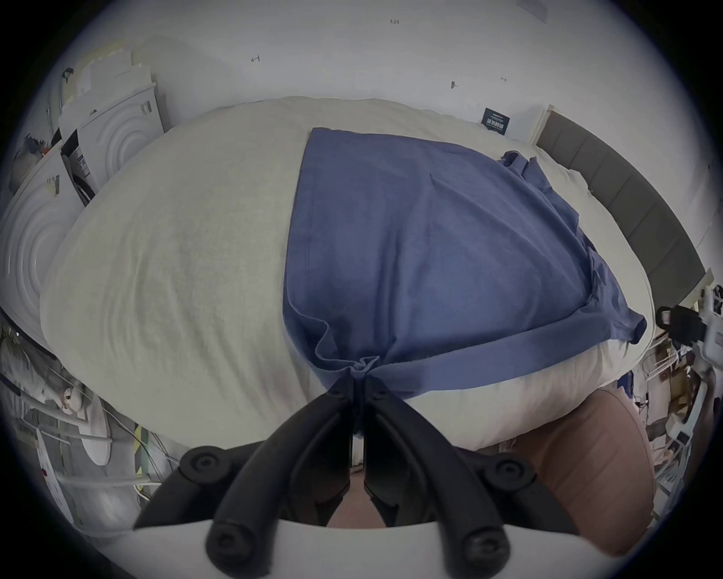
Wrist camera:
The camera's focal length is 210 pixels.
Would you say the surface at (284, 409) sits under 210 mm away from the camera?
=> yep
What depth does the camera see the surface at (359, 250) at?
=> About 204 mm from the camera.
What's the depth of the surface at (266, 151) in this frame?
=> It's about 309 mm away.
So which is further, the surface at (266, 261) or the surface at (384, 136)?
=> That's the surface at (384, 136).
Looking at this photo, what's the depth of the surface at (314, 425)?
=> It's about 65 mm away.
Any idea how far the surface at (324, 408) is from the surface at (266, 151)?
=> I'd say 410 mm.
What is the direct line distance between the surface at (266, 261) and the surface at (359, 250)?
=> Approximately 91 mm.
Please tell me the depth of the surface at (324, 408) as seen from the camera.
=> Close to 76 mm.
